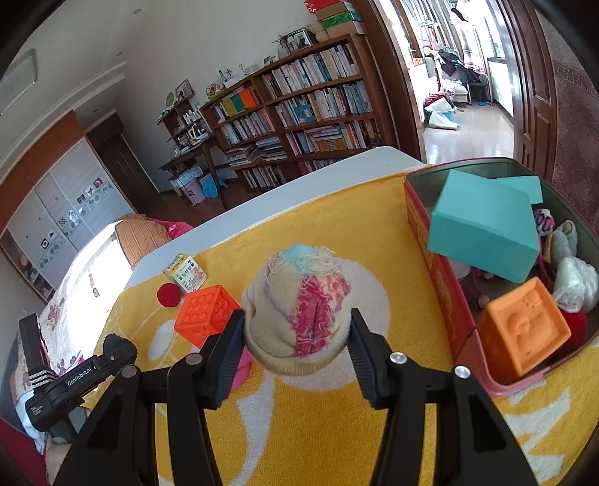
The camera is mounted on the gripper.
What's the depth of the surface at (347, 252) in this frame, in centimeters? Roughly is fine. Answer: 27 centimeters
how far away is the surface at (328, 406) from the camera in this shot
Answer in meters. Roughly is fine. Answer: 0.15 meters
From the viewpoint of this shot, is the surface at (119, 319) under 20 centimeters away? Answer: no
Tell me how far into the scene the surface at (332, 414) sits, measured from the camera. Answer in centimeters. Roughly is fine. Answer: 15 centimeters
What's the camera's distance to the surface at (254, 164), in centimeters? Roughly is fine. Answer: 201 centimeters
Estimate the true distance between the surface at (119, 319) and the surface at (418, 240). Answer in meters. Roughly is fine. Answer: 0.58 meters
